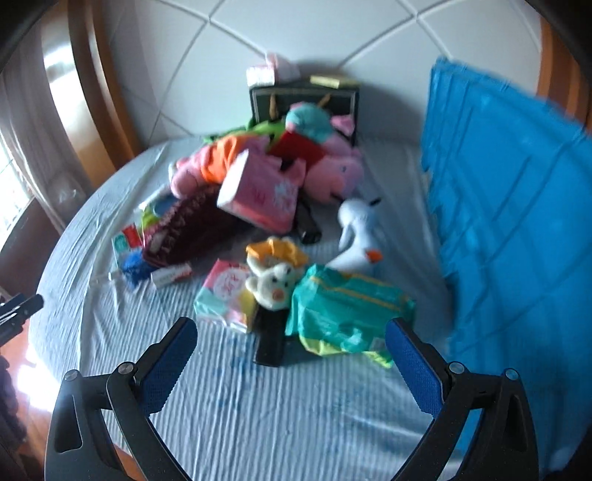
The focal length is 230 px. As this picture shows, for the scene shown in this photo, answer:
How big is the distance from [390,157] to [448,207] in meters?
0.350

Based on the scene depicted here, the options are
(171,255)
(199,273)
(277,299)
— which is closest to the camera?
(277,299)

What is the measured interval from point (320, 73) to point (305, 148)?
1.058ft

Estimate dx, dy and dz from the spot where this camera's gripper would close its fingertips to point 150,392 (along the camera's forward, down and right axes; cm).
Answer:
(-6.9, 1.5, -5.3)

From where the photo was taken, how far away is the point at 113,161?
69.8cm

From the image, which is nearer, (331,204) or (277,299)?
(277,299)

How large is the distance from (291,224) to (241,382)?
249 millimetres

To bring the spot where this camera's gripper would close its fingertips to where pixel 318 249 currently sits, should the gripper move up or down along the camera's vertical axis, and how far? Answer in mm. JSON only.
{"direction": "up", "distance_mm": 41}

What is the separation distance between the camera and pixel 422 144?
0.368m

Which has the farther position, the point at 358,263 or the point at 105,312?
the point at 105,312

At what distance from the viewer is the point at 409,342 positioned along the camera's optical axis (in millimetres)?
83

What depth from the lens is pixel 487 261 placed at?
14.8 centimetres

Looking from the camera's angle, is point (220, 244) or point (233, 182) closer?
point (233, 182)

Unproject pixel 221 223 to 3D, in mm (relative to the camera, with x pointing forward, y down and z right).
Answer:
(355, -46, -115)

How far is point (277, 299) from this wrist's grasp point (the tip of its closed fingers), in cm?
12.5

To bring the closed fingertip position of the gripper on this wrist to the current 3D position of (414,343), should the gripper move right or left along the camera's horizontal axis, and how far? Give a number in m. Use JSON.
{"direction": "right", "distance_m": 0.051}

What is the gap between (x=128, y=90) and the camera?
56.1 centimetres

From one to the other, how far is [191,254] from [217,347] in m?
0.141

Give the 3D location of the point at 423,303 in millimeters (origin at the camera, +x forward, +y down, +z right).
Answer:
(288, 75, 192)

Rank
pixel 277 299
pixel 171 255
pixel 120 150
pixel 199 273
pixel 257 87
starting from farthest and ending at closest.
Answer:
pixel 120 150 → pixel 257 87 → pixel 199 273 → pixel 171 255 → pixel 277 299

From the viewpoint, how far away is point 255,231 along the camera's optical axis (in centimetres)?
40.0

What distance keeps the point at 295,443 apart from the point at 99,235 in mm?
617

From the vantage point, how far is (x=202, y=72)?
1.745ft

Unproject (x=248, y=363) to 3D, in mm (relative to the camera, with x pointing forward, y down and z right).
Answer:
(263, 142, -57)

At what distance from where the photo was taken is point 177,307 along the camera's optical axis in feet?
1.032

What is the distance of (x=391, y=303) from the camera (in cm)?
23.1

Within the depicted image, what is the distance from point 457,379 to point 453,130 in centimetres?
30.4
